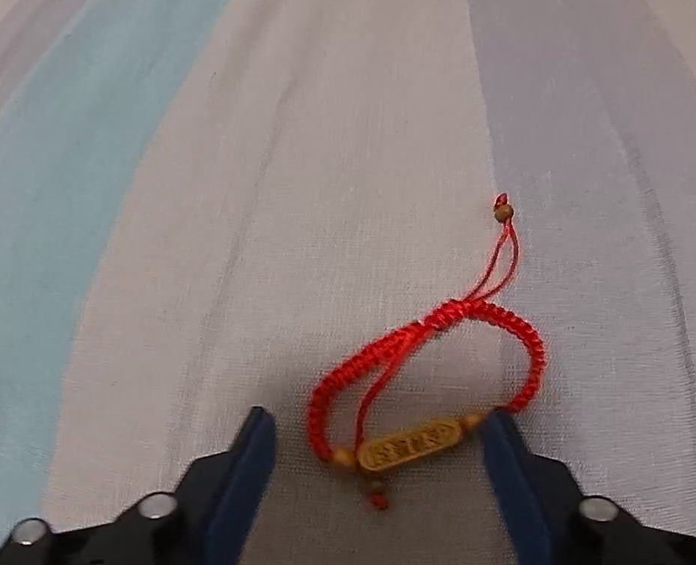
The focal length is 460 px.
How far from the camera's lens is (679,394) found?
0.400ft

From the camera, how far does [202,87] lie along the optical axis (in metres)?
0.20

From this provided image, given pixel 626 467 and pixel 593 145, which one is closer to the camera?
pixel 626 467

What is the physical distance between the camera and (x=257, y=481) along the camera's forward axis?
3.73 inches

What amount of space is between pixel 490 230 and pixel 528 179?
0.100ft

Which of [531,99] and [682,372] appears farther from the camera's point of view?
[531,99]

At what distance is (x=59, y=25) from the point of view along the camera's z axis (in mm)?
261

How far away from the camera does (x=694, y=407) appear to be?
119 mm

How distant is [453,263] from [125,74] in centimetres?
20.3

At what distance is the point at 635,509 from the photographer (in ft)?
0.35

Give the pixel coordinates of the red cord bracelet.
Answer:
[424, 386]

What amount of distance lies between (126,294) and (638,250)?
189 mm

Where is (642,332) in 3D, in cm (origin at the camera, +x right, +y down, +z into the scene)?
(10.0, 1.6, 13.3)

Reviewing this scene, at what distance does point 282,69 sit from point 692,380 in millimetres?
217

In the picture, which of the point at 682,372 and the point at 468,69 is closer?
the point at 682,372

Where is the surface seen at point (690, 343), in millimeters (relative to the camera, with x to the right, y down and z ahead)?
(121, 20, 129)

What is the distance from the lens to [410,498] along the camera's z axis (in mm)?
116

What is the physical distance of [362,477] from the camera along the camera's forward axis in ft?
0.39

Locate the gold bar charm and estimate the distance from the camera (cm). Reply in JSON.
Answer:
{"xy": [408, 445], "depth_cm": 11.8}
